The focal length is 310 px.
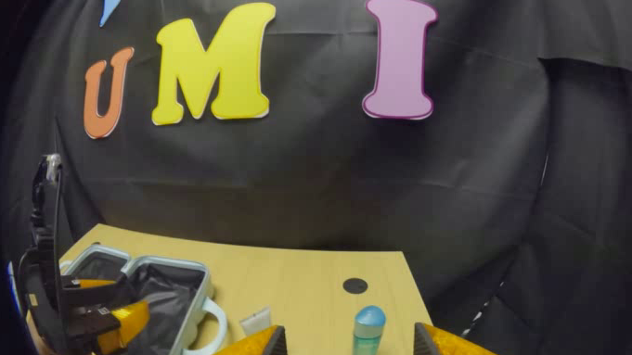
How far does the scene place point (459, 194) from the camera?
0.603 metres

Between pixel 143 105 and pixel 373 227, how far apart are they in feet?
2.438

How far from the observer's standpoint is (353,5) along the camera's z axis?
0.480 metres

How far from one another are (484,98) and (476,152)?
0.158 meters

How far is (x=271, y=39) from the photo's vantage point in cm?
52.2

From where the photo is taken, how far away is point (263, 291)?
20.32 inches

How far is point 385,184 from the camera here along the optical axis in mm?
609

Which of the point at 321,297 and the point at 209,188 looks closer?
the point at 321,297

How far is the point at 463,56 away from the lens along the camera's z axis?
50.0 centimetres

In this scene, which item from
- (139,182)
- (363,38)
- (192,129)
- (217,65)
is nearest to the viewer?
(363,38)

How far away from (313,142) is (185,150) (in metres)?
0.341

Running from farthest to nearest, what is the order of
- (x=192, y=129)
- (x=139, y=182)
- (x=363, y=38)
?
(x=139, y=182), (x=192, y=129), (x=363, y=38)

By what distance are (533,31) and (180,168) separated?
3.508 feet

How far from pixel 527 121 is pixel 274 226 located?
0.743 meters

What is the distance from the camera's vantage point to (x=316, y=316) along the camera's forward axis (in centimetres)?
45.0

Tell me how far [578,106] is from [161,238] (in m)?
1.248

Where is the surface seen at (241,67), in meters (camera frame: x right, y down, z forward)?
(-0.180, -0.282, 0.548)

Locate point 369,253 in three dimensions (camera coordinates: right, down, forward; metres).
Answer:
(0.135, 0.227, 0.654)

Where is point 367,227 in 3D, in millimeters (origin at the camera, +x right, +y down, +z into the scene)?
(127, 145, 647)

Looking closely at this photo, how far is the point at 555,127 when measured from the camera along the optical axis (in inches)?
19.59

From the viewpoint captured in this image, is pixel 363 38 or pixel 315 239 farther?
pixel 315 239

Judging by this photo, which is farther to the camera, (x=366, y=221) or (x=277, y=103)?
(x=366, y=221)

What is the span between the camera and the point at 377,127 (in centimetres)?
56.3
